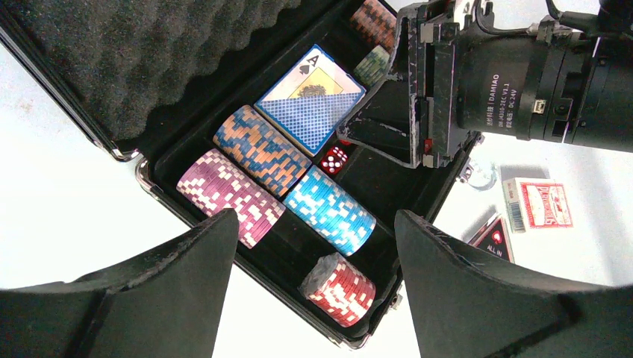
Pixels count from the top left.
the red die at x=335, y=159 ahead of fingertips along the approach axis: 0.108 meters
gripper tip distance to the case at x=390, y=188: 0.177 meters
the red die at x=335, y=159 lateral side relative to the gripper: Right
